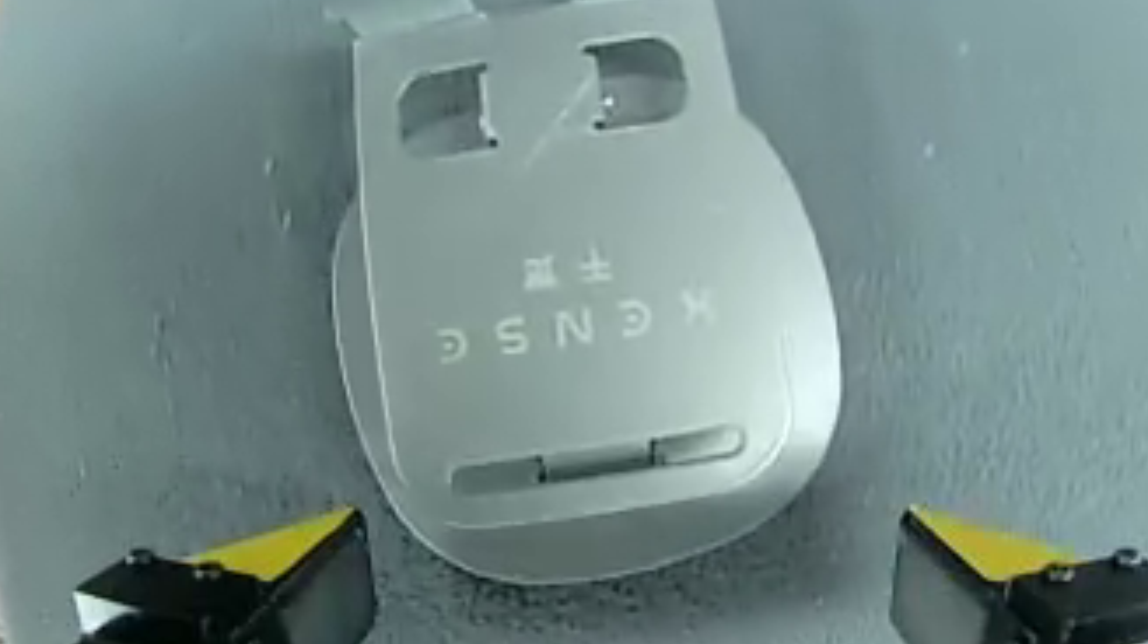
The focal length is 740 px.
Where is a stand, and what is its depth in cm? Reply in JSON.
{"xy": [582, 334], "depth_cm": 10.5}
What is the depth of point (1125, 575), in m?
0.07
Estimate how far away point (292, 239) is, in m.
0.13
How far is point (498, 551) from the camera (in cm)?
12.3
